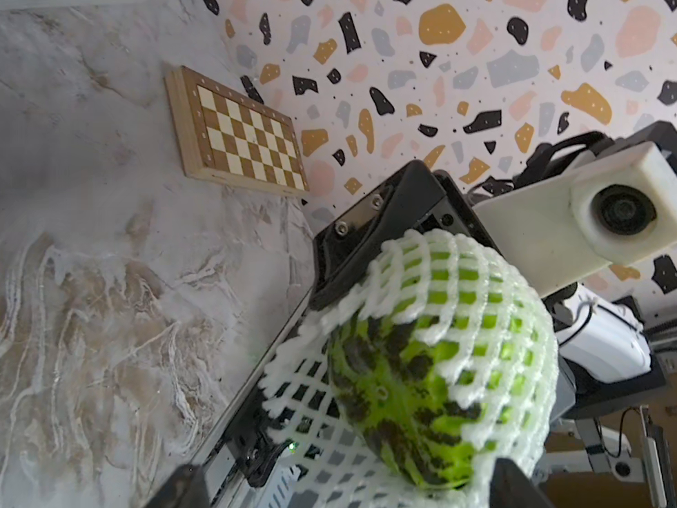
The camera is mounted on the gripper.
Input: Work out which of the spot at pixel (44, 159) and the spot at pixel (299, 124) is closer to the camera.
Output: spot at pixel (44, 159)
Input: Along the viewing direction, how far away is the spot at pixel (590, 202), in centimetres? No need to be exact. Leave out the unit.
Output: 17
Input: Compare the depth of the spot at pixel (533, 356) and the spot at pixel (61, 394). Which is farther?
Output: spot at pixel (61, 394)
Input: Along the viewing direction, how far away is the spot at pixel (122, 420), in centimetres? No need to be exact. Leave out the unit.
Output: 38
